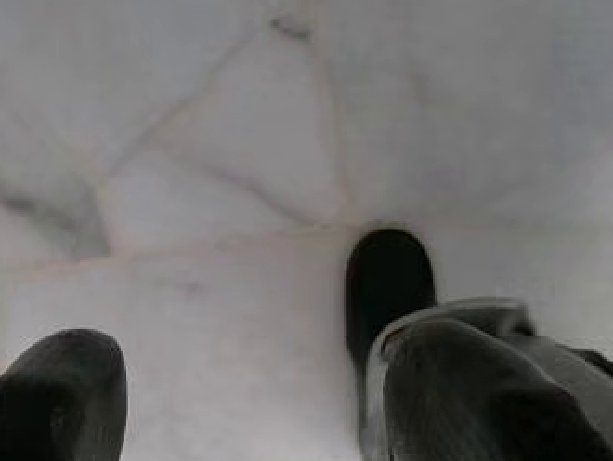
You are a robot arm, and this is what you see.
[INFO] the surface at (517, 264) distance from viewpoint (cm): 65.2
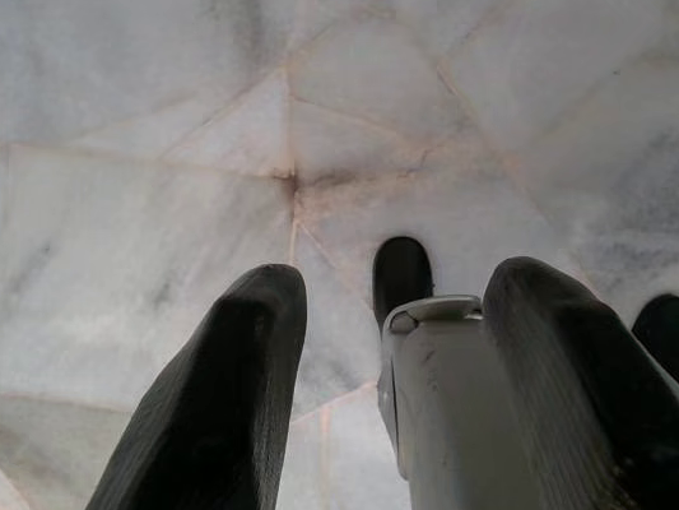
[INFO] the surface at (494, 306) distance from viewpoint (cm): 9.9
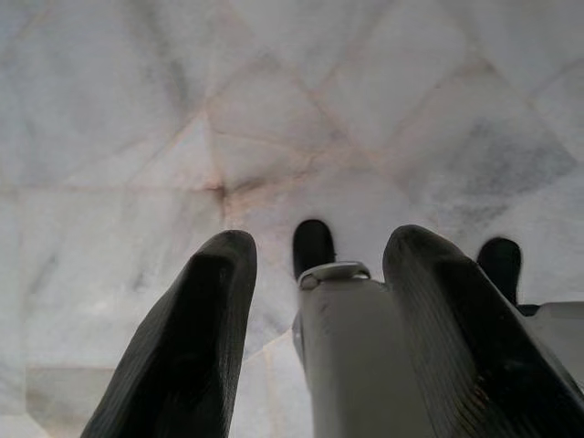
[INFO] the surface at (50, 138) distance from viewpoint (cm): 66.0
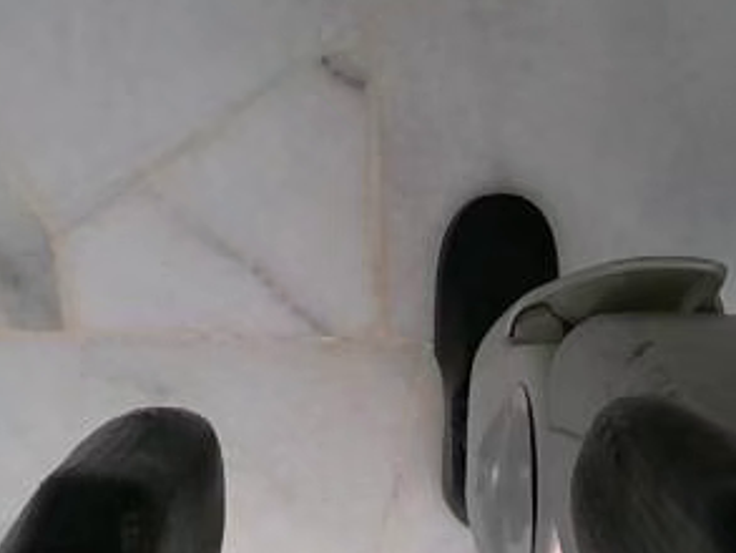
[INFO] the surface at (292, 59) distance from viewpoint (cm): 62.8
